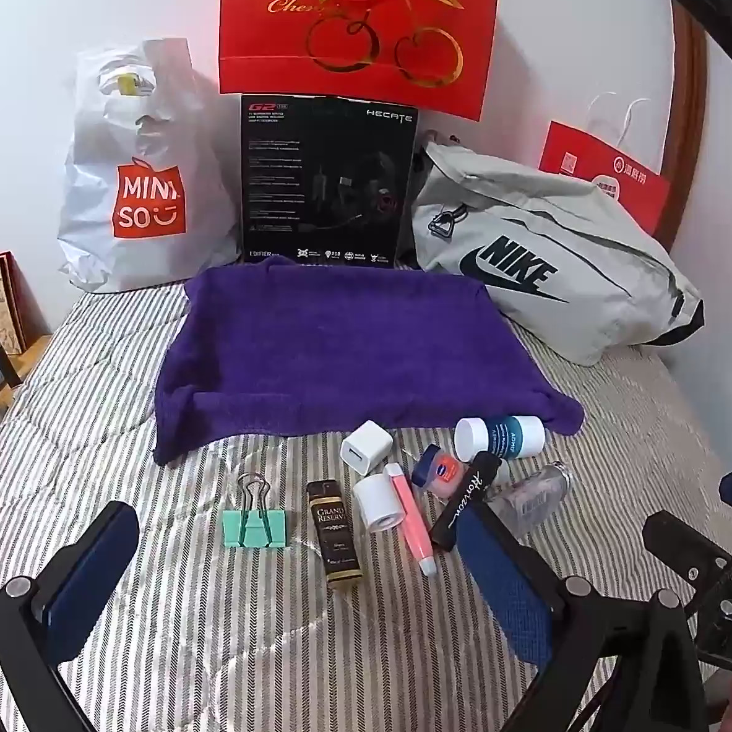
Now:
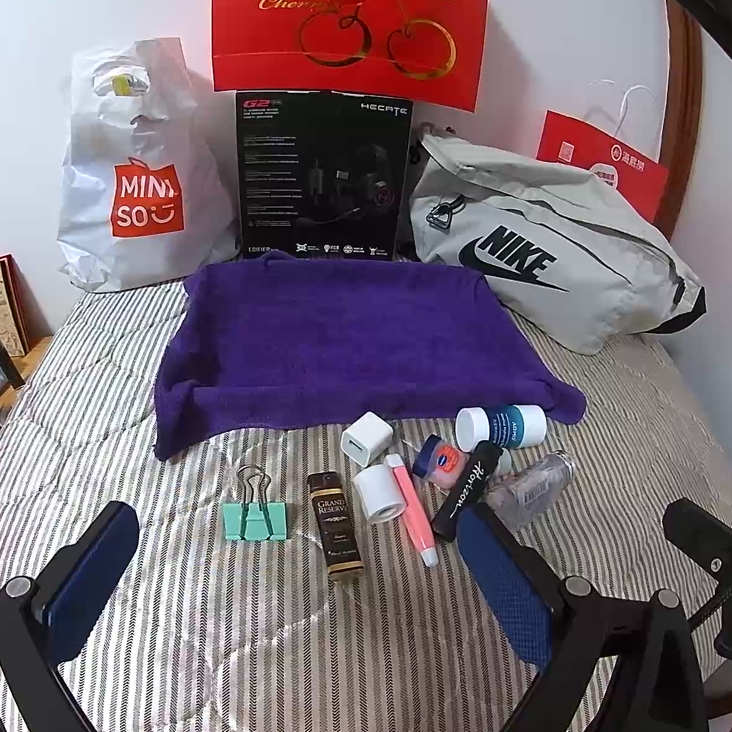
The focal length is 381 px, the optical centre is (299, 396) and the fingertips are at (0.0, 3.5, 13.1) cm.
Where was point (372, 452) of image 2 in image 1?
[371, 461]
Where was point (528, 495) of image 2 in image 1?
[526, 506]
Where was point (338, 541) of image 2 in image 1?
[337, 549]
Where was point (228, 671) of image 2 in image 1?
[226, 677]
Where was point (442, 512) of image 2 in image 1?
[441, 521]
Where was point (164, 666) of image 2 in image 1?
[162, 672]
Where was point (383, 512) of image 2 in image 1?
[382, 521]
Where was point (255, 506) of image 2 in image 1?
[255, 513]
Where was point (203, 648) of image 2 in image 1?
[202, 655]
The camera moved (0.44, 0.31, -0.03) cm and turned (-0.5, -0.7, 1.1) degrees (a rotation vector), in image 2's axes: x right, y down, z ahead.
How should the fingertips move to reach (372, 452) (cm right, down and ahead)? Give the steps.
Same point in image 1: (371, 461)
Lens distortion: small
Corrected for the turn = (371, 461) rotated by (0.5, 0.7, -1.1) degrees = (377, 456)
Parallax in x = 377 − 372 = 5 px, too small to triangulate
Estimated depth ≈ 26.4 cm
Right of the camera ≈ 5.2 cm
Down from the camera ≈ 4.0 cm
From the fingertips = (right, down, depth) − fingertips = (5.2, 4.0, 26.4) − (0.0, 3.5, 13.1) = (5.2, 0.5, 13.3) cm
Between the fingers? no
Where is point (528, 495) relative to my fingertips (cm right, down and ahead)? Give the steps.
Same point in image 1: (526, 506)
Lens distortion: too large to triangulate
Estimated depth ≈ 22.1 cm
Right of the camera ≈ 15.8 cm
Down from the camera ≈ 6.8 cm
From the fingertips = (right, down, depth) − fingertips = (15.8, 6.8, 22.1) − (0.0, 3.5, 13.1) = (15.8, 3.3, 9.0) cm
Between the fingers? no
